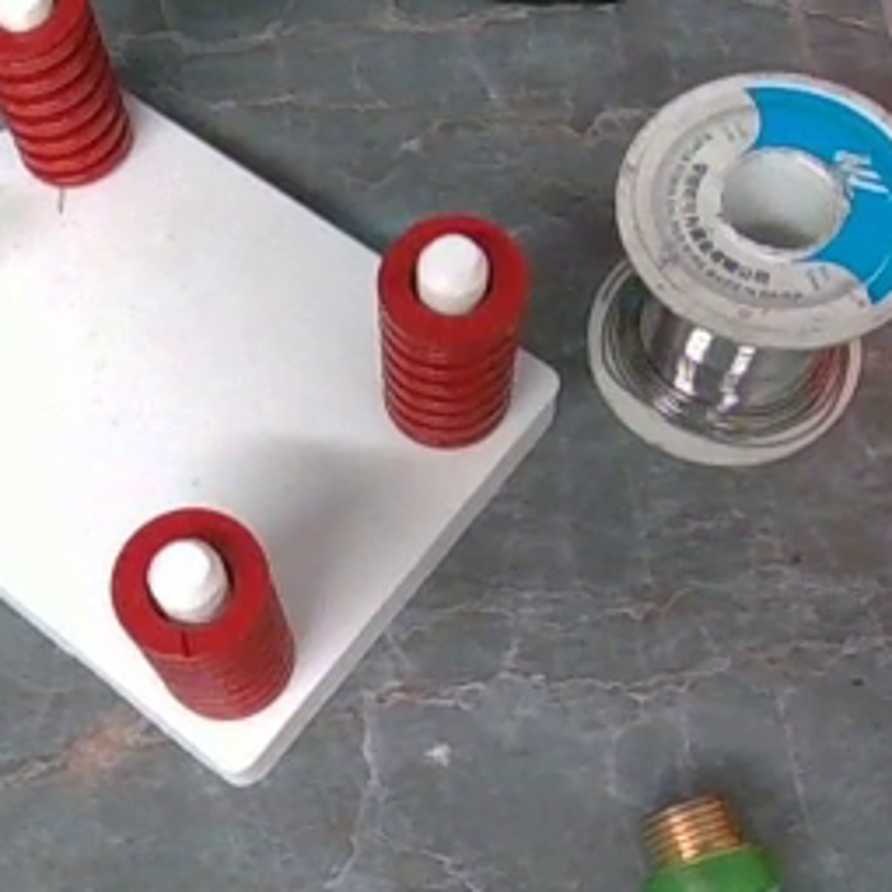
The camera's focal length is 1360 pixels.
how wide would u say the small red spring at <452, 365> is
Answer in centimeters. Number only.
2.7

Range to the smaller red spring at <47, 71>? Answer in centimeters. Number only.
30.5

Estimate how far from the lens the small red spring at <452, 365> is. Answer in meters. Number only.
0.274

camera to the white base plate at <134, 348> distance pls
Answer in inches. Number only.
12.9

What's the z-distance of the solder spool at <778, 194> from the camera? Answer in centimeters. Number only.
27.9

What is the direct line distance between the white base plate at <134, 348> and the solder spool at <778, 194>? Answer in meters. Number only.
0.149

